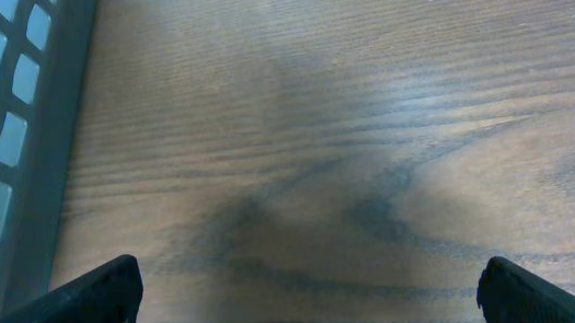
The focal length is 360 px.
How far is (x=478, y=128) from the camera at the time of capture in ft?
0.63

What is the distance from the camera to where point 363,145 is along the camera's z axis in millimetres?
202

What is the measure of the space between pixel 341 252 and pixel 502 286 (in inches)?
4.24

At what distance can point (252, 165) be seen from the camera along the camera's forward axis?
21.0cm

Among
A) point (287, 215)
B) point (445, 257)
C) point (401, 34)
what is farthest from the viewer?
point (401, 34)

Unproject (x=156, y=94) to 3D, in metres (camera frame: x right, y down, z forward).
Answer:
(-0.087, -0.045, 0.240)

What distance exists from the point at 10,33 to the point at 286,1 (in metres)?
0.16

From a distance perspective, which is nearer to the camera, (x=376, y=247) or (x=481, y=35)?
(x=376, y=247)

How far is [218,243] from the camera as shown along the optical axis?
0.648 feet

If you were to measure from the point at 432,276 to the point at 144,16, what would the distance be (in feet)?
0.86

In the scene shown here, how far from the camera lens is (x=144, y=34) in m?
0.26

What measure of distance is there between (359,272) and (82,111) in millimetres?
207

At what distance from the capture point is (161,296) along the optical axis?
19.3cm

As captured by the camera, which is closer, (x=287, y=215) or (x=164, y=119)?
(x=287, y=215)

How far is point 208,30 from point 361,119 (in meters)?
0.13

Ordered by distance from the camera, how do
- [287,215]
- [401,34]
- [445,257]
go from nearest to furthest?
1. [445,257]
2. [287,215]
3. [401,34]

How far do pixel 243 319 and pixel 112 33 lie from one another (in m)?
0.22

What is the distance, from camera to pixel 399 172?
0.19 meters

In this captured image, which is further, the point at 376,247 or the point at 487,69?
the point at 487,69

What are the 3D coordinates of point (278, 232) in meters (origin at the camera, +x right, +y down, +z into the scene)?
(-0.004, 0.038, 0.193)

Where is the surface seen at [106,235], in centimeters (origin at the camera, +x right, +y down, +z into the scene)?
(-10.4, 4.3, 21.1)

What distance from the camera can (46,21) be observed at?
0.702 ft

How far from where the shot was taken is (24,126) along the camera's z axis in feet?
0.63
